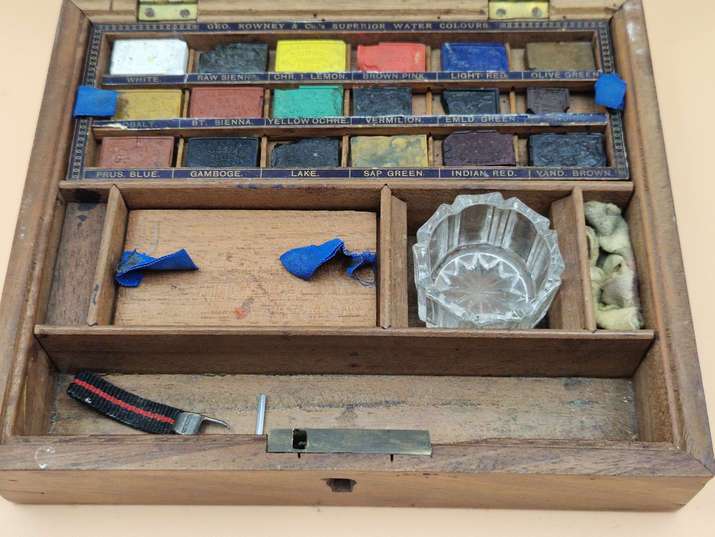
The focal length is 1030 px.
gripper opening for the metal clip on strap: 0.01 meters
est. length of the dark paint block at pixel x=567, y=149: 0.03 meters
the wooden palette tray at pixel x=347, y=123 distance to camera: 0.37 meters
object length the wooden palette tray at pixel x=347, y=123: 0.20 meters
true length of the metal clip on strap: 0.05 meters
